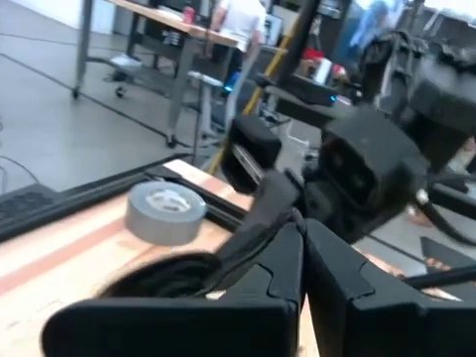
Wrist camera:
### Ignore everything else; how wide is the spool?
0.124 m.

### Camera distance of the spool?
0.538 m.

